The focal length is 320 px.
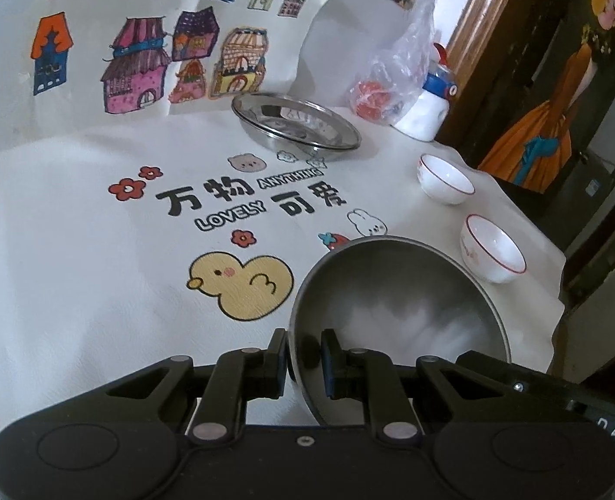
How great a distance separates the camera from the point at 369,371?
8.8 cm

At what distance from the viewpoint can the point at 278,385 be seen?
9.7 cm

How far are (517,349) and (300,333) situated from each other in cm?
23.8

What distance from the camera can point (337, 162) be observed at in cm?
37.9

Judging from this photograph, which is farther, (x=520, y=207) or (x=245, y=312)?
(x=520, y=207)

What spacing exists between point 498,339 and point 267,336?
0.14 m

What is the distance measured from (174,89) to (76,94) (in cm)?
11.9

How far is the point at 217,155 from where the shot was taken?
306 mm

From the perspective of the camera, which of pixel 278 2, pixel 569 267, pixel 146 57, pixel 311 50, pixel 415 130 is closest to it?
pixel 146 57

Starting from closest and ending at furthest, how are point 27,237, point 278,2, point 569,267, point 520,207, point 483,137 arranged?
point 27,237 < point 278,2 < point 483,137 < point 520,207 < point 569,267

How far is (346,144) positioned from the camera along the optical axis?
0.36 meters

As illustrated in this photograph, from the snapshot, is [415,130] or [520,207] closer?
[415,130]

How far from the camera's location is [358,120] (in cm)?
53.9

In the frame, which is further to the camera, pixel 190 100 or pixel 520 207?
pixel 520 207

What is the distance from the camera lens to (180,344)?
161mm

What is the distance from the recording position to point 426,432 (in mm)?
57

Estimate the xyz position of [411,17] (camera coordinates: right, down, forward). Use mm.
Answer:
(210, -472, 506)

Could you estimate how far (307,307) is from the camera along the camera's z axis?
14.8 cm

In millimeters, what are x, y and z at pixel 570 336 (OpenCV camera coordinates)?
(1358, 433, 1218)

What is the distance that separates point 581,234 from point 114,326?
8.766 feet

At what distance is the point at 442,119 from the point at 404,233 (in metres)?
0.37

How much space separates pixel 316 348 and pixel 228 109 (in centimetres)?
35.7

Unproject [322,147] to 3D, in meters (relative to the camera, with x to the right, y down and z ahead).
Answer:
(0.015, -0.106, 0.322)
